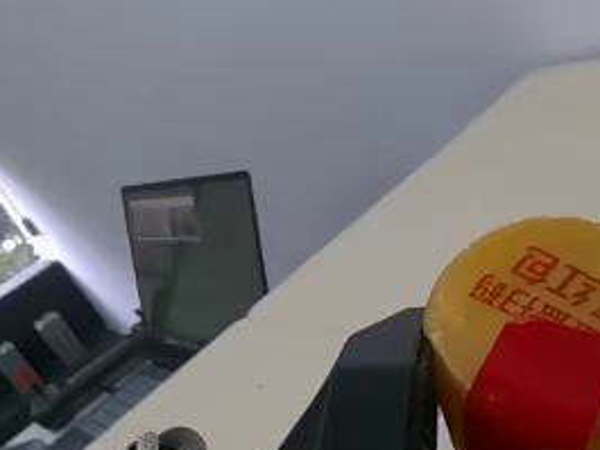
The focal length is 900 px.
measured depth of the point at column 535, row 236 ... 9.2 centimeters
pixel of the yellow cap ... column 558, row 342
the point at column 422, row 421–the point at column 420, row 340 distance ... 1.2 centimeters
